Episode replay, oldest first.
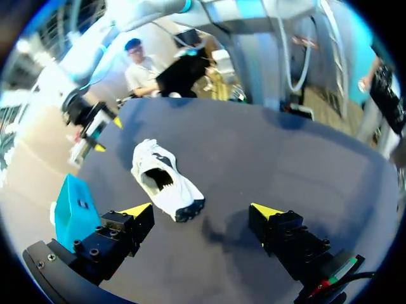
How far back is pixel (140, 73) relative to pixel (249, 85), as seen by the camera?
It's 20 inches deeper.
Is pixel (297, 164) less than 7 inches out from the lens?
no
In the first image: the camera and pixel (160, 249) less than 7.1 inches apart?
no
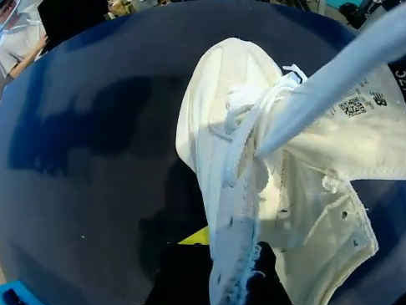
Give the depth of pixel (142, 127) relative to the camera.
Close to 8 inches.
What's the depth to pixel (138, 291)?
About 6 inches.
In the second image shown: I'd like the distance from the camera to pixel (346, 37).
8 inches or so.
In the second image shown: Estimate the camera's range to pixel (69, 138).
Maybe 8 inches.
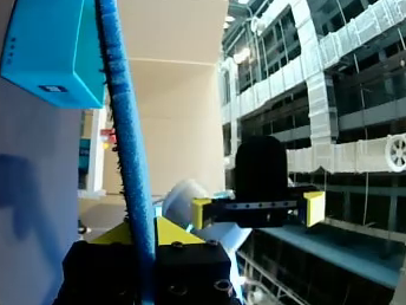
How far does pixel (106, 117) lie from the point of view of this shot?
About 79 inches.
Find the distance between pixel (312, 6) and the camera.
It's about 174 inches away.
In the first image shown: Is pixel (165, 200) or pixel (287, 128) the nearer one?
Pixel (165, 200) is closer to the camera.
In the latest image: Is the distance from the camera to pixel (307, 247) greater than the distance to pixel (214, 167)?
yes
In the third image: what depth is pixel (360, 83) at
Depth: 160 inches.
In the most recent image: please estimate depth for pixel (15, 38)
Estimated at 12 inches.
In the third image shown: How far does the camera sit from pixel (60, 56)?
13 inches from the camera.
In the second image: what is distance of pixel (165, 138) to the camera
Approximately 7 inches.
